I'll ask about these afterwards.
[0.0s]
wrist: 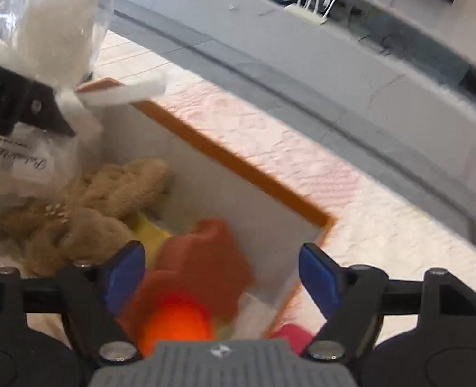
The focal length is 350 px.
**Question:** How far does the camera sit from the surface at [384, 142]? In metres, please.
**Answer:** 1.47 m

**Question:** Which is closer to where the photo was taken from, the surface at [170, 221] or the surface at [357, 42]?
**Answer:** the surface at [170, 221]

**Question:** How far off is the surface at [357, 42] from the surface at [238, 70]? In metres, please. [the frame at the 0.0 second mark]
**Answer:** 0.56 m

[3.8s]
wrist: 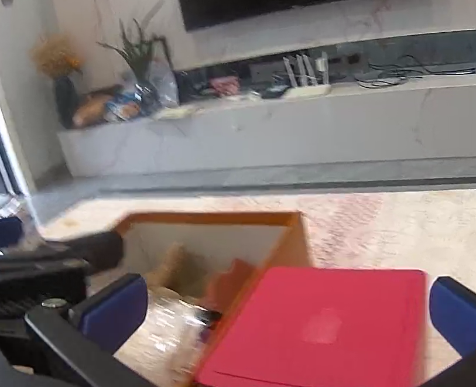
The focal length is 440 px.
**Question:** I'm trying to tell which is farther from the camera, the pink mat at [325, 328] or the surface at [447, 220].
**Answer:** the surface at [447, 220]

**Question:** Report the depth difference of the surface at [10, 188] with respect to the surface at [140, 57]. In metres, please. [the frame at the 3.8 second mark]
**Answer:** 0.47 m

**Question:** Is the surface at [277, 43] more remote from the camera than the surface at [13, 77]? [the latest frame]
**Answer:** no

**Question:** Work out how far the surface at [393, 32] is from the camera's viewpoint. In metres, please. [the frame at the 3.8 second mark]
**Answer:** 1.71 m

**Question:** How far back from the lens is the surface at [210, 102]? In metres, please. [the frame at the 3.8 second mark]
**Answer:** 2.17 m

